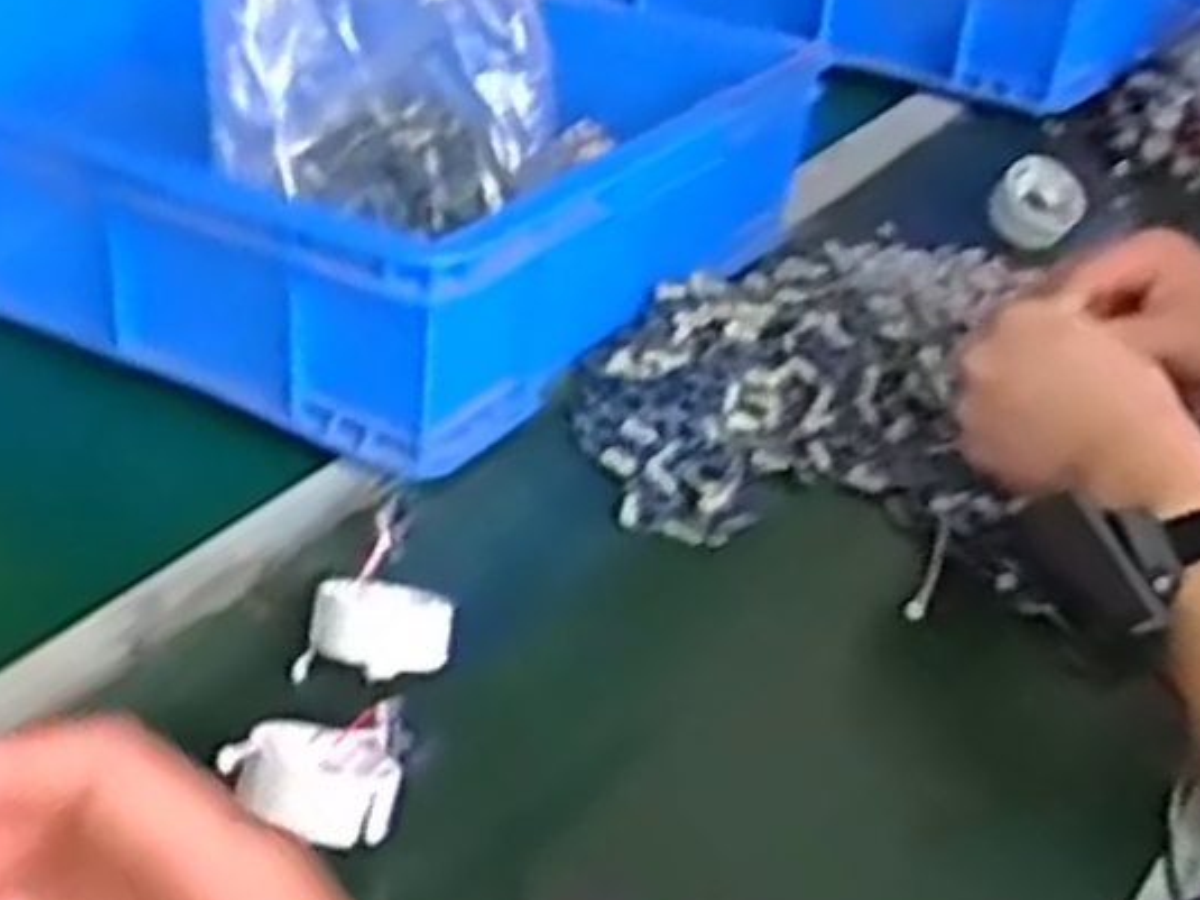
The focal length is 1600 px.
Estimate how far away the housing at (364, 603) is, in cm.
66.4
